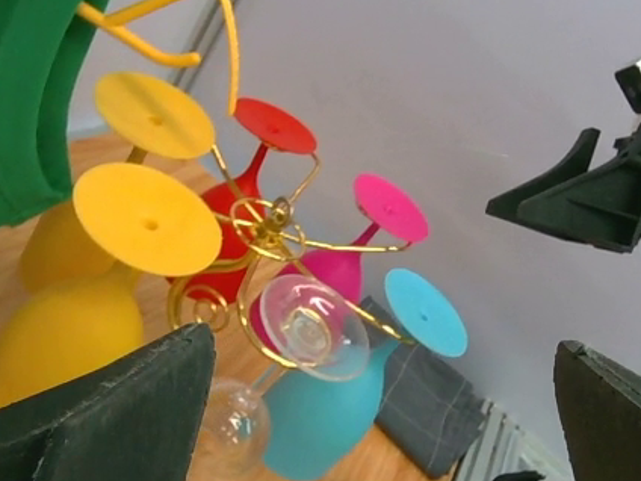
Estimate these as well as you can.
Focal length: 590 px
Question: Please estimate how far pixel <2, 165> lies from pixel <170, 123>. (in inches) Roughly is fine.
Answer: ~4 in

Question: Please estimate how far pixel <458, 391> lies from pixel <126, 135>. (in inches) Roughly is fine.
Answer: ~27 in

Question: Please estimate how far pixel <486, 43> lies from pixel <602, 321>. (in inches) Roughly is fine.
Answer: ~17 in

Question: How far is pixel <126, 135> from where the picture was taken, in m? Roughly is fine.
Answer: ~0.35 m

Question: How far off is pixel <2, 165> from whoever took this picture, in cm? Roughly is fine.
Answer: ~34 cm

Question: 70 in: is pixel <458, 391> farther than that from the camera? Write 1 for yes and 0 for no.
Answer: 0

